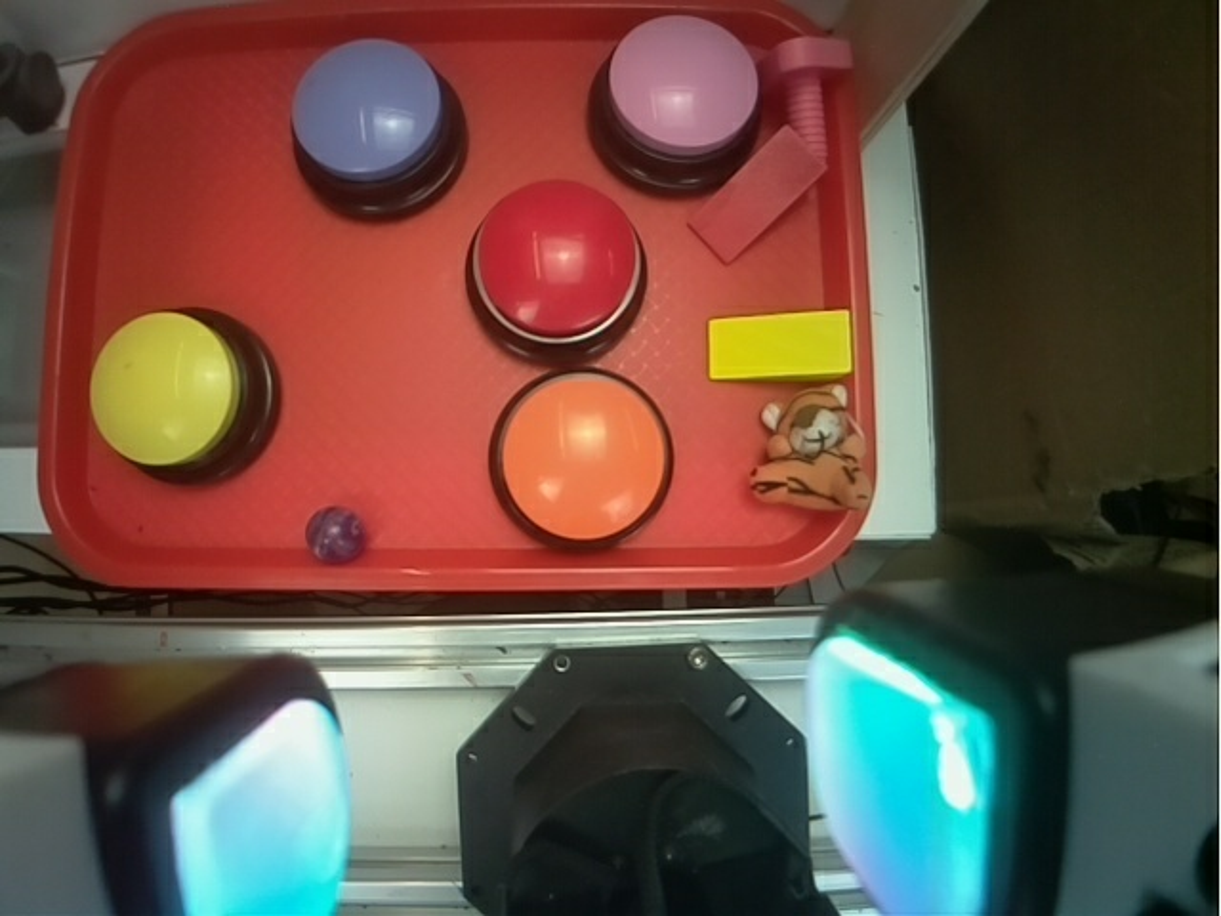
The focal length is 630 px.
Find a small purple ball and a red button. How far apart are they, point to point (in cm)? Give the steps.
Small purple ball: pixel (336, 531), depth ≈ 28.8 cm
Red button: pixel (558, 262), depth ≈ 28.6 cm
Offset across the image ≈ 16.0 cm
Depth offset = 28.8 - 28.6 = 0.2 cm
Distance = √(offset across the image² + depth offset²) = √(16.0² + 0.2²) = 16.0 cm
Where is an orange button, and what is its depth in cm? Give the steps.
Position in the image: (579, 455)
Edge pixels: (507, 508), (656, 409)
Span in the image = √((656 - 507)² + (508 - 409)²) = 179 px
True span ≈ 8.3 cm
Distance from the camera = focal length · true span / span in the image = 630 · 8.3 / 179 = 29.2 cm
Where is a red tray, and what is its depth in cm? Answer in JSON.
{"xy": [172, 554], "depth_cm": 30.3}
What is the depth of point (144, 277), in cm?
31.3
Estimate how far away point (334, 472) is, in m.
0.309
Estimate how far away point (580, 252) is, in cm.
28.6
